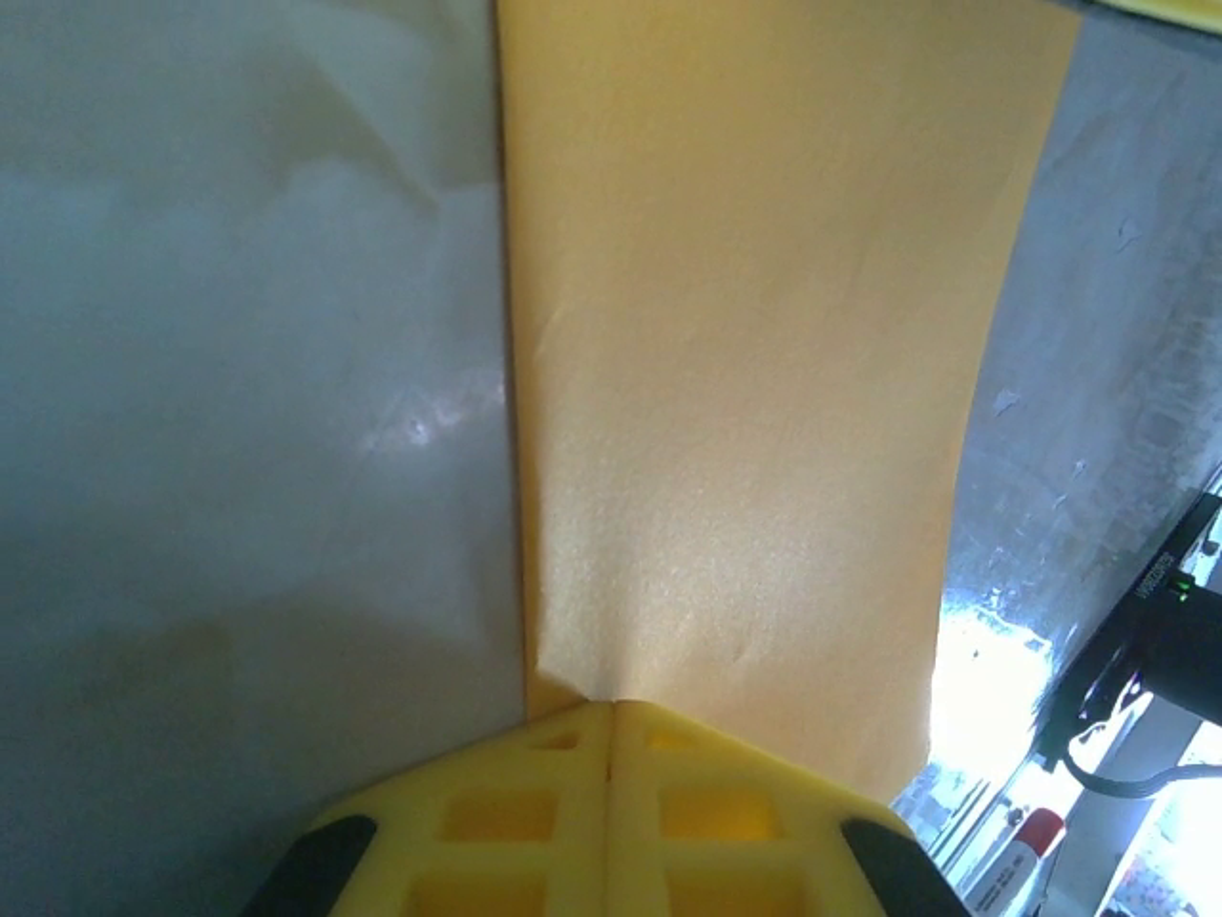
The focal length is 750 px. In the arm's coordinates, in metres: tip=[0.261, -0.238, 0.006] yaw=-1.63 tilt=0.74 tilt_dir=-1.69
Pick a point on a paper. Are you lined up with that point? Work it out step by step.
Paper: at (766, 195)
Going straight down, the gripper lands at: (604, 739)
Error right in the picture ~ 0.020 m
Error up in the picture ~ 0.063 m
Picture right, in the arm's axes = (cos(yaw), sin(yaw)) = (cos(-1.63), sin(-1.63)) = (-0.059, -0.998)
Picture up, in the arm's axes = (-sin(yaw), cos(yaw)) = (0.998, -0.059)
Move = error right * picture right + error up * picture up = 0.020 * (-0.059, -0.998) + 0.063 * (0.998, -0.059) = (0.062, -0.024) m
Target = tip + move = (0.261, -0.238) + (0.062, -0.024) = (0.323, -0.262) m
Length of the move = sqrt(0.062**2 + (-0.024)**2) = 0.066 m
Lined up (within 0.02 m)? 0.066 >= 0.02, so no
